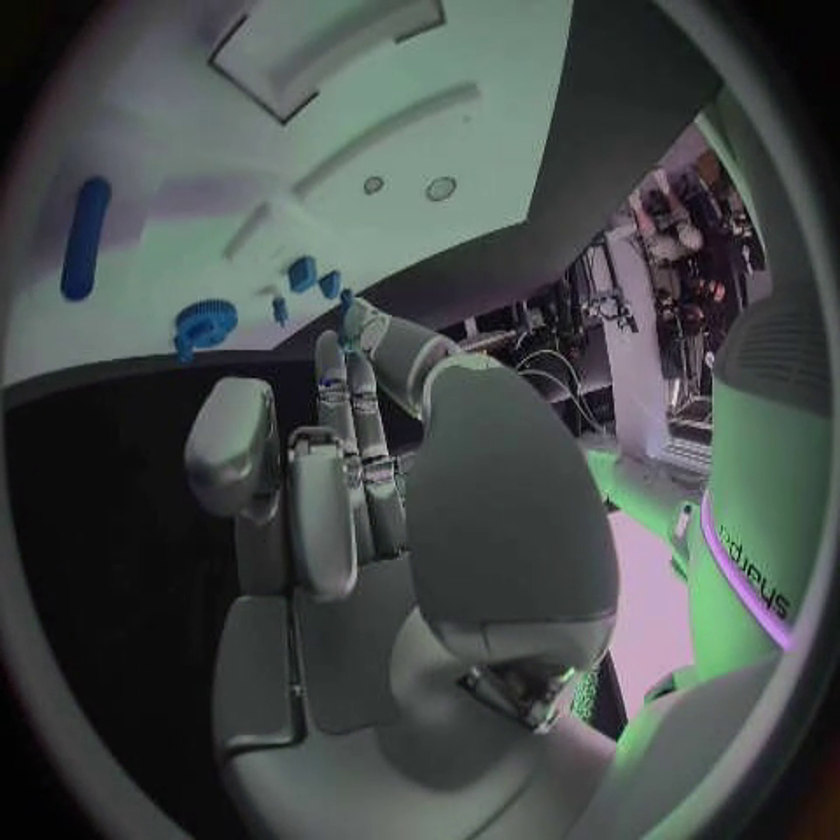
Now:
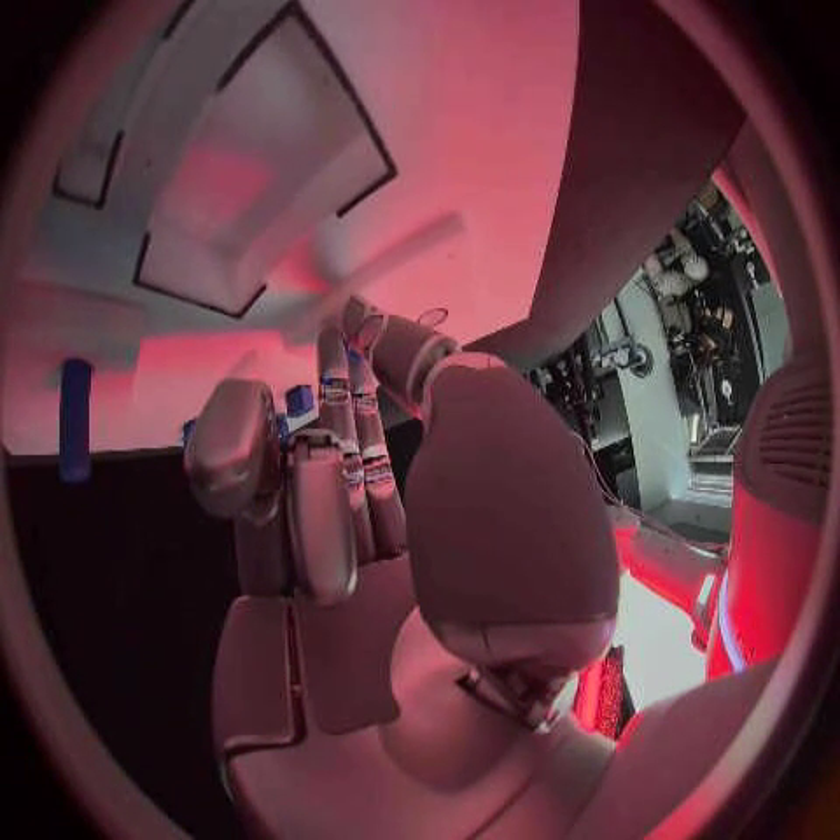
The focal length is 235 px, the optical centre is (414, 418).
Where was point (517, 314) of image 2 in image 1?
[512, 220]
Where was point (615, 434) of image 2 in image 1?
[598, 382]
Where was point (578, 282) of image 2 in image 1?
[570, 199]
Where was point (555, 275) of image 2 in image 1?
[550, 184]
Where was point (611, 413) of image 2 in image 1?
[595, 361]
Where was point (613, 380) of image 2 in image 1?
[598, 331]
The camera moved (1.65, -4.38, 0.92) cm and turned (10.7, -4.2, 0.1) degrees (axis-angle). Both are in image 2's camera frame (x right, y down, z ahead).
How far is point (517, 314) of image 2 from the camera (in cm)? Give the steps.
In image 1: (512, 220)
Lens distortion: too large to triangulate
Estimated depth ~ 20.9 cm
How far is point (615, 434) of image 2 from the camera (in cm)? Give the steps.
In image 1: (598, 382)
Lens distortion: too large to triangulate
Estimated depth ~ 124.0 cm
